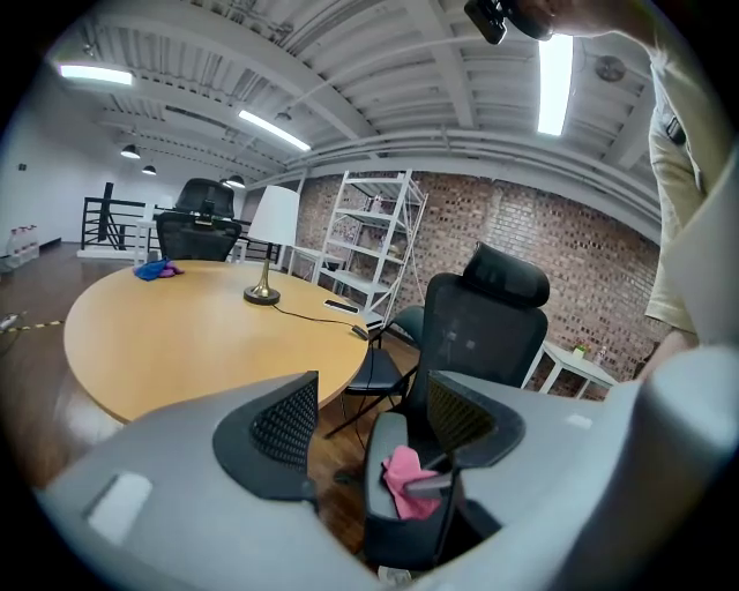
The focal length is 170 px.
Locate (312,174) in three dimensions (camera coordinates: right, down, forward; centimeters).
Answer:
(-137.0, -261.6, 347.8)

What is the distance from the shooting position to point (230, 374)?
0.233 m

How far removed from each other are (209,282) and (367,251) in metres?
1.523

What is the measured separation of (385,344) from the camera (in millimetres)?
2076

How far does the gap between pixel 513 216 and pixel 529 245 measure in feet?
1.220

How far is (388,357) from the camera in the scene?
1.086 m

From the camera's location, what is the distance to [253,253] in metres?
3.584

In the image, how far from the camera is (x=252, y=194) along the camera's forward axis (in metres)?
4.671

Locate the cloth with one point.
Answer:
[402, 476]

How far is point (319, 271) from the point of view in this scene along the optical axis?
7.654 ft

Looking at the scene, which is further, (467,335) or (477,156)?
(477,156)

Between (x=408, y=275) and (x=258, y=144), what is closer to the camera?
(x=408, y=275)

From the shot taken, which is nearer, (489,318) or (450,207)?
(489,318)

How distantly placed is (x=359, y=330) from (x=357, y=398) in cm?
90.1

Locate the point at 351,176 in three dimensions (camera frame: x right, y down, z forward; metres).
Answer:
(-0.374, -2.062, 2.858)

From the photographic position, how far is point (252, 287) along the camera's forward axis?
55.2cm

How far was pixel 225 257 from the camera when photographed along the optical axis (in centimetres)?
96.9

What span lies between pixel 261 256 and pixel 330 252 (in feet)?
6.276
